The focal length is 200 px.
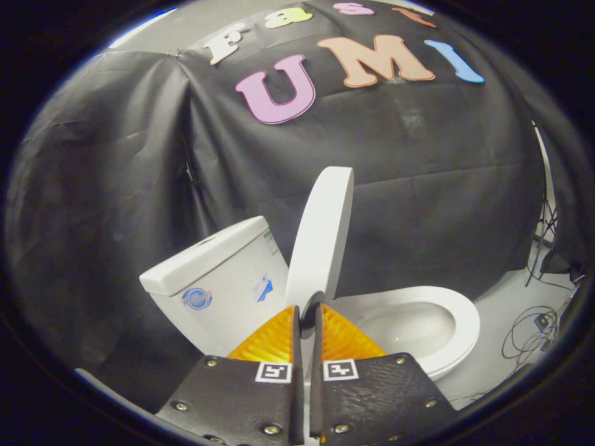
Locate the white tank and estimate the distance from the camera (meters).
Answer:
[215,279], 0.310 meters

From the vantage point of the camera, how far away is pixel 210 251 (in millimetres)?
321

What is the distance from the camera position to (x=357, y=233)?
0.708m

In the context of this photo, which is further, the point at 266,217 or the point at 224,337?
the point at 266,217

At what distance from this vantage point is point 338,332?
9.9 centimetres

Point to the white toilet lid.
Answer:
[318, 238]

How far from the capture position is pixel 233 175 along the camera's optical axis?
0.773m

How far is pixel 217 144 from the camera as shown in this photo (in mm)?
743

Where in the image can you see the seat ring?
(466, 321)

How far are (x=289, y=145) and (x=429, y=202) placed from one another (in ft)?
1.789

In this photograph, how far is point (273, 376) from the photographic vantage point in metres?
0.059

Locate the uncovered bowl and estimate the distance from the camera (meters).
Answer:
[407,325], 0.385 meters

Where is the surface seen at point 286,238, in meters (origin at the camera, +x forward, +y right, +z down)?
(0.824, -0.047, 0.071)

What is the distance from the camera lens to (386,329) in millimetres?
406

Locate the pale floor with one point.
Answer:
(501,371)

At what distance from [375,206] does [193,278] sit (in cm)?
59.5

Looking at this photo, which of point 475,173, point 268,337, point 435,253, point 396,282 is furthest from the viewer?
point 396,282

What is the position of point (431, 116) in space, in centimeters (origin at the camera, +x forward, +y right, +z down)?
(47.8, 44.1, -42.1)

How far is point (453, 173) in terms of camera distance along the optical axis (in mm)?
512

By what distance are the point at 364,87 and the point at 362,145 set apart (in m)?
0.261

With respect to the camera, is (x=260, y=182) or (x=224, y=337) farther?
(x=260, y=182)

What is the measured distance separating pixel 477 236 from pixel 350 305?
561 millimetres
